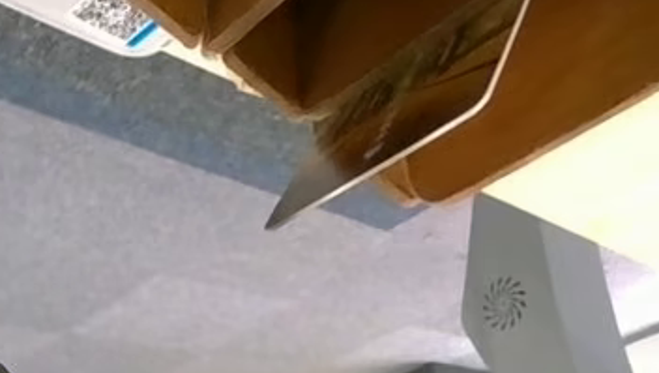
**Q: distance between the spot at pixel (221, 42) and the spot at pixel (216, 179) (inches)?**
77.0 in

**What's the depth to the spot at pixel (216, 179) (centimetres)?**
211.4 cm

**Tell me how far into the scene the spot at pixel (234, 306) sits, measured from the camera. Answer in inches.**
112.9 in

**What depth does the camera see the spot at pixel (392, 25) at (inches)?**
6.7 in

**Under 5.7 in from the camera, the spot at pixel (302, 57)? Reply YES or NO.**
NO

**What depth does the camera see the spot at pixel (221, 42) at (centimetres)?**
17.4 cm

